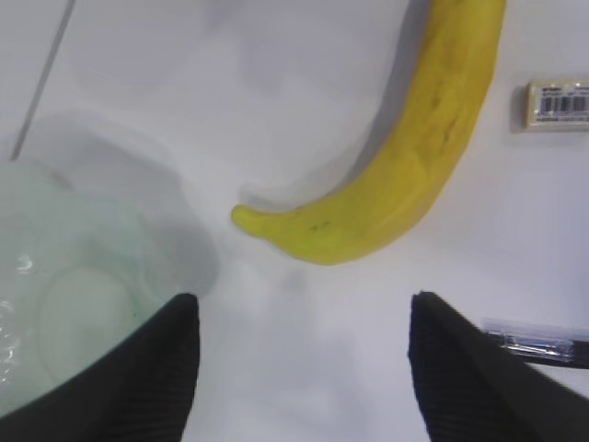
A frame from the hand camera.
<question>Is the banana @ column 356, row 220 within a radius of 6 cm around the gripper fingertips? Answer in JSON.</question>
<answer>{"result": false}</answer>
